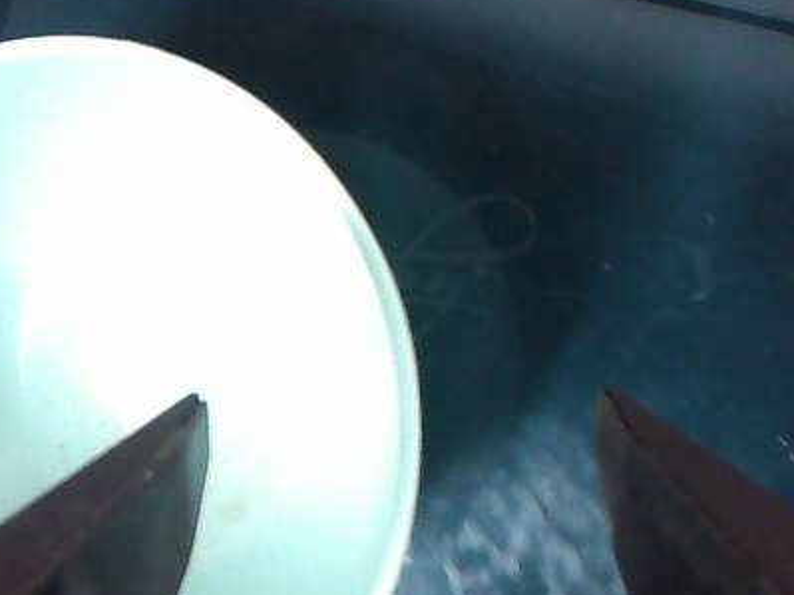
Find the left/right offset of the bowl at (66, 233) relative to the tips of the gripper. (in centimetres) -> 6.9 centimetres to the left
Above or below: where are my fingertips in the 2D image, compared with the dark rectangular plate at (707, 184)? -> Below
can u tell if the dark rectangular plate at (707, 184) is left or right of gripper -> Right
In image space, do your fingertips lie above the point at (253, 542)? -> Yes
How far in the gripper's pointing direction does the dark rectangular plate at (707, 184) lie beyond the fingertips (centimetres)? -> 5.8 centimetres
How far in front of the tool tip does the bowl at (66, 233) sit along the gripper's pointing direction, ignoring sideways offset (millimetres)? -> 67 millimetres
